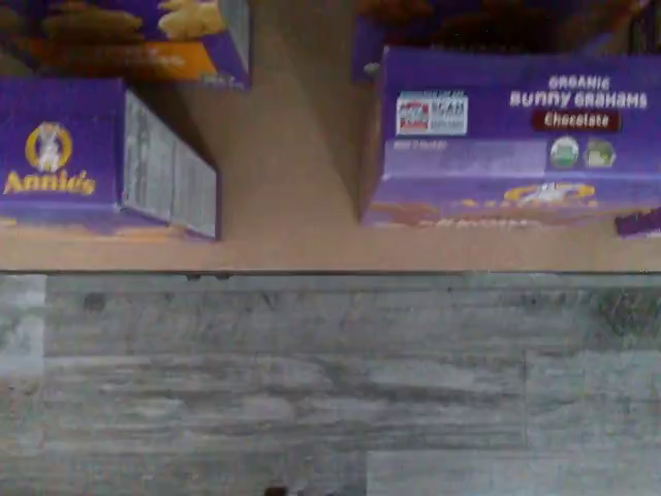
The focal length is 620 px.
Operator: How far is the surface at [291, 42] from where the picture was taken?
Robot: From the look of it, the surface at [291, 42] is 16.7 inches from the camera.
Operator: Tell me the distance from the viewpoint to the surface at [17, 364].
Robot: The surface at [17, 364] is at a depth of 19.0 inches.
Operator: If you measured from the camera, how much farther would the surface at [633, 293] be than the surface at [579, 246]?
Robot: Measured from the camera, the surface at [633, 293] sits behind the surface at [579, 246] by 2.8 inches.
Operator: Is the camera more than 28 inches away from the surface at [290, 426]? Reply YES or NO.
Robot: NO
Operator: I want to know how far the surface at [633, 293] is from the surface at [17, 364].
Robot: The estimated distance from the surface at [17, 364] to the surface at [633, 293] is 19.0 inches.
